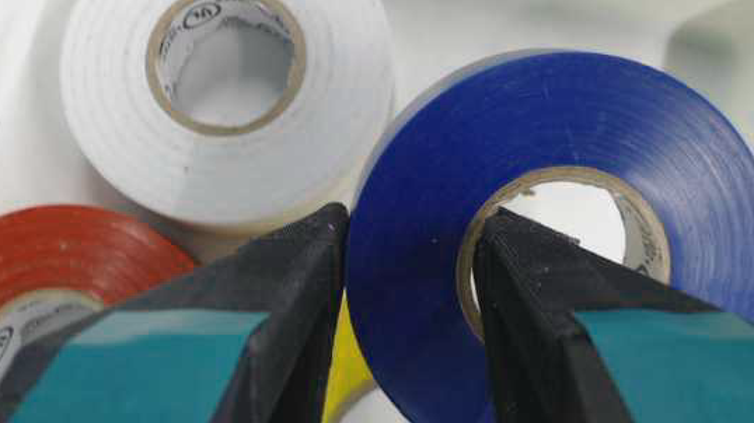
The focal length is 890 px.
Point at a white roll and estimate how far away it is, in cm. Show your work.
Pixel: (115, 102)
Edges: (59, 68), (393, 68)
Apparent span = 393 − 59 = 334 px
Actual span ≈ 7.6 cm
Depth = focal length × actual span / apparent span = 890 × 7.6 / 334 = 20.3 cm
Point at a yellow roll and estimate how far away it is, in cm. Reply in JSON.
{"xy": [349, 391], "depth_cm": 18.9}
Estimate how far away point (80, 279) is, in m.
0.193
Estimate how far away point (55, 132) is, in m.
0.219
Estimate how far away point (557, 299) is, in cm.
10.2
